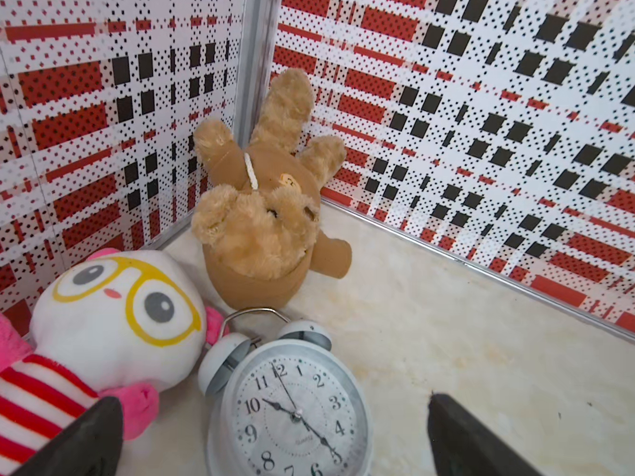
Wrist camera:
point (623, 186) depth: 44.6 cm
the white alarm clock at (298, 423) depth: 21.5 cm
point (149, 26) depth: 28.5 cm
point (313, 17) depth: 43.7 cm
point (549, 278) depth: 53.5 cm
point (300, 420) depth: 21.7 cm
